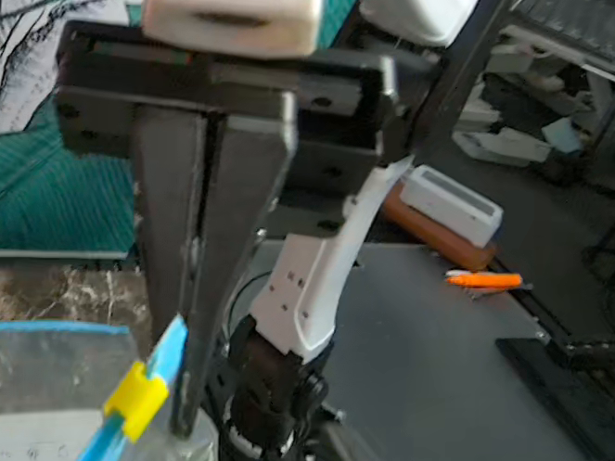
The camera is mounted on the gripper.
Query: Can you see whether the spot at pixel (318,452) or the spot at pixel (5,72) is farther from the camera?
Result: The spot at pixel (5,72).
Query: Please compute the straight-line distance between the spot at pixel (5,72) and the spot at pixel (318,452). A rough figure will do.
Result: 0.68 m.
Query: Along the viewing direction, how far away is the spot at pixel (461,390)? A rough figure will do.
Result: 0.89 m.
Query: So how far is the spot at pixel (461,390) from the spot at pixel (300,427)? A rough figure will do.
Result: 0.28 m.
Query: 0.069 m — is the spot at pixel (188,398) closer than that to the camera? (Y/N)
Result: N.
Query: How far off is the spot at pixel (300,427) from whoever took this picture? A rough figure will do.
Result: 0.67 m.
